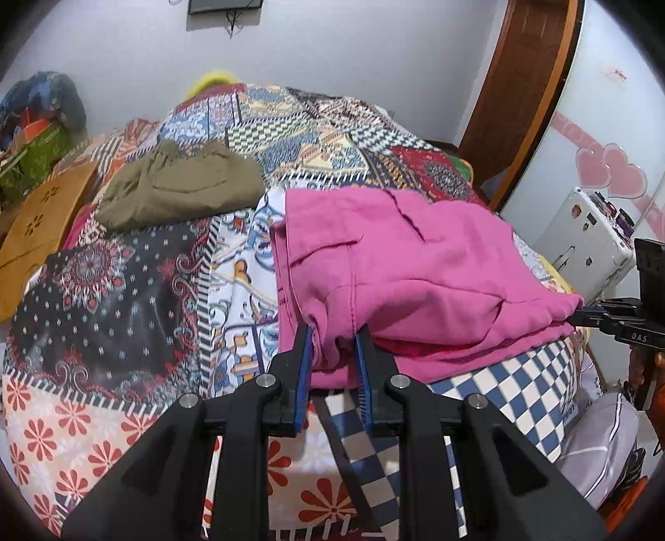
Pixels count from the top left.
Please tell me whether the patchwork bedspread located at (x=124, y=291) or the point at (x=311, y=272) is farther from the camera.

The patchwork bedspread located at (x=124, y=291)

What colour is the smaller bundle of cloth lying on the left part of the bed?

Olive green

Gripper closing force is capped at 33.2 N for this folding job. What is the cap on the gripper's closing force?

The closing force is capped at 33.2 N.

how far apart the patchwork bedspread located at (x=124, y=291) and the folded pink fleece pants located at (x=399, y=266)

Roughly 9.3 inches

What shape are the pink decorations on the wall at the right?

Hearts

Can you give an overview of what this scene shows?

A gripper with two dark fingers reaches over a bed covered in a patterned, patchwork-style spread with clothing lying on it. Another gripper reaches in from the right, and a wooden door and pale walls are in the background.

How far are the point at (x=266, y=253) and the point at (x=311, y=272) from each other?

Roughly 4.5 inches

